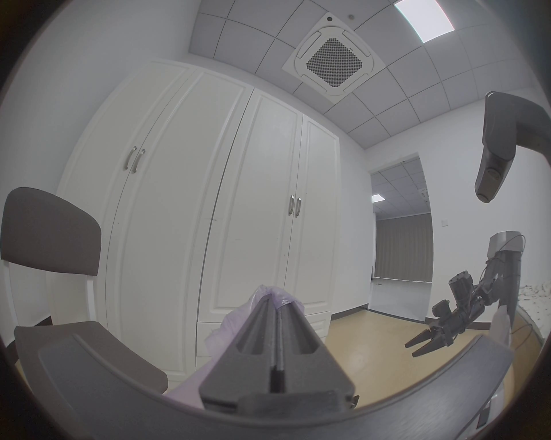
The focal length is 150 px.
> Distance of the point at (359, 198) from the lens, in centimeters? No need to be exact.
216 centimeters
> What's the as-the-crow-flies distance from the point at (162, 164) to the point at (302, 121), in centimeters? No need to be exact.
93 centimeters
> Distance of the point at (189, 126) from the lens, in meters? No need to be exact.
0.57 meters
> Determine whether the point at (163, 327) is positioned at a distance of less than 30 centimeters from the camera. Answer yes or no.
No
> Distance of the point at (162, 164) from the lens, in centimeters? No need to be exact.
51 centimeters
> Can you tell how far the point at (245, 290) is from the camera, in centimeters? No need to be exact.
62 centimeters
